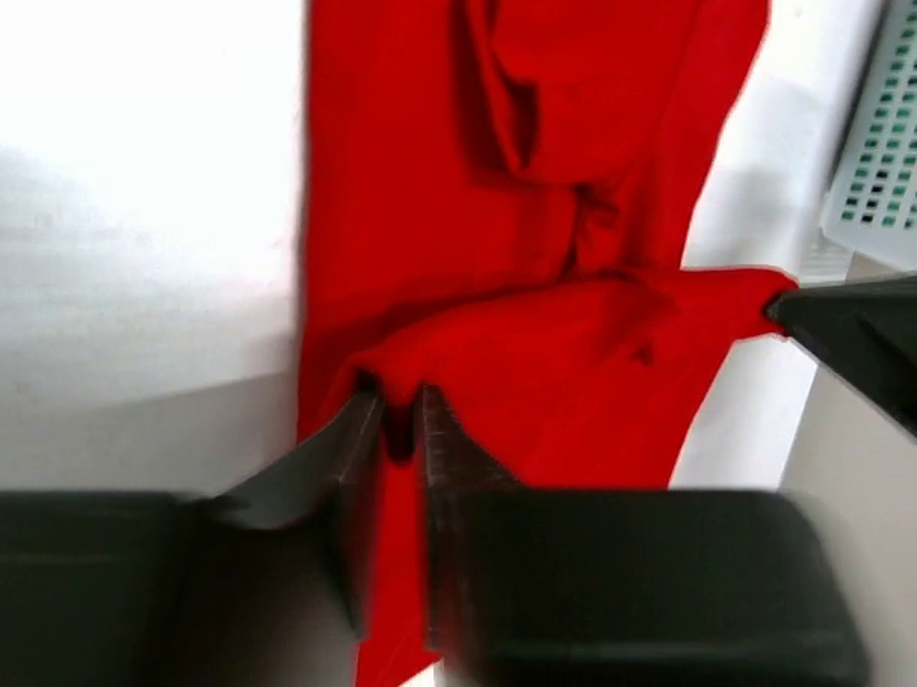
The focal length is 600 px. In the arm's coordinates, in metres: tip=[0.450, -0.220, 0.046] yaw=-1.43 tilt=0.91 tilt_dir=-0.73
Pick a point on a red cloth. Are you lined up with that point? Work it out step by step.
Red cloth: at (515, 117)
Spot straight below the gripper: (400, 397)
Gap right in the picture ~ 0.070 m
Gap up in the picture ~ 0.067 m
Picture right, in the arm's axes = (cos(yaw), sin(yaw)) = (cos(-1.43), sin(-1.43)) = (0.140, -0.990)
Picture up, in the arm's axes = (-sin(yaw), cos(yaw)) = (0.990, 0.140)
Move = gap right * picture right + gap up * picture up = 0.070 * (0.140, -0.990) + 0.067 * (0.990, 0.140) = (0.076, -0.060) m
New position = tip + move = (0.450, -0.220) + (0.076, -0.060) = (0.526, -0.280) m
Length of the move = sqrt(0.076**2 + (-0.060)**2) = 0.097 m
Lined up (within 0.02 m)? 0.097 >= 0.02, so no
